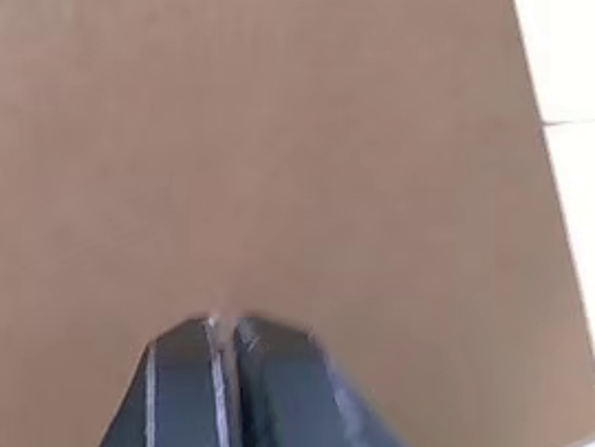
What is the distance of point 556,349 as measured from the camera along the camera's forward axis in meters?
0.136

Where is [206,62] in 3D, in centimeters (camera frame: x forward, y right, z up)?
(11.3, -1.2, 2.1)

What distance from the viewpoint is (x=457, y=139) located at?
0.397 ft

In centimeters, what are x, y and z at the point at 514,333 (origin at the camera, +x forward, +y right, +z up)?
(13.2, 3.1, -1.6)

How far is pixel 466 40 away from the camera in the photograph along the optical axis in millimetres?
121

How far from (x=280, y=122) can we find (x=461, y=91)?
2.4 cm

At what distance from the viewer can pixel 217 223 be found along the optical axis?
0.117 meters

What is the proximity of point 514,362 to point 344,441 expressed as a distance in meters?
0.071

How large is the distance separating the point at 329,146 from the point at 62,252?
3.8 cm

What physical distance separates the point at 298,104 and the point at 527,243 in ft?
0.126

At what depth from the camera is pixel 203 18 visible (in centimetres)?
11.2

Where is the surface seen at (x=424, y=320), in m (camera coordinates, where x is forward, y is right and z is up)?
(0.127, 0.017, -0.014)

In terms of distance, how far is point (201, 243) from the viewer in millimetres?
117

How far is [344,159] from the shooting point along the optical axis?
118 millimetres

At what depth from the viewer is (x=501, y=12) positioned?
0.124 m

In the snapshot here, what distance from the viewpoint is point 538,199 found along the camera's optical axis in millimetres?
126

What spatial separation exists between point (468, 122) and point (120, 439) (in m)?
0.070
